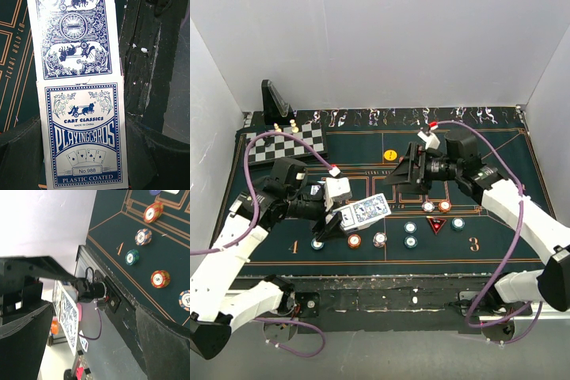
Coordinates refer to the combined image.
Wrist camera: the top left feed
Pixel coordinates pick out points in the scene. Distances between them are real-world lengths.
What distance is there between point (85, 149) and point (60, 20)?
0.327 ft

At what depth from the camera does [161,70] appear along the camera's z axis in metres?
0.408

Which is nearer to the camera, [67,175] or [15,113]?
[67,175]

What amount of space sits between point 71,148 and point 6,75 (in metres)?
0.315

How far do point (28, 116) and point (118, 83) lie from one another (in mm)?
286

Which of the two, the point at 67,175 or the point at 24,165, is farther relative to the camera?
the point at 67,175

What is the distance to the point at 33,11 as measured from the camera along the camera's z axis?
0.113 metres

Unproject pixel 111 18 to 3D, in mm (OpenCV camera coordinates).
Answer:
(12, -60, 121)

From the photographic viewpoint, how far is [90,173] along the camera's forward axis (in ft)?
0.389

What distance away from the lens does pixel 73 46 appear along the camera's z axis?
0.117 m

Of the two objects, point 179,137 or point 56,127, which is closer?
point 56,127

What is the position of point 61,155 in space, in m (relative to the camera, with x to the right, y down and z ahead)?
(-0.014, 0.026, 0.065)

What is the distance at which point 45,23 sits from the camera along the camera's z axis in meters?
0.114

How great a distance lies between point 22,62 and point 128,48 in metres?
0.264

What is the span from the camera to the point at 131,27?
40.9cm

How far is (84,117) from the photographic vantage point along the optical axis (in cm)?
11.6

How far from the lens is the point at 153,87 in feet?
1.313
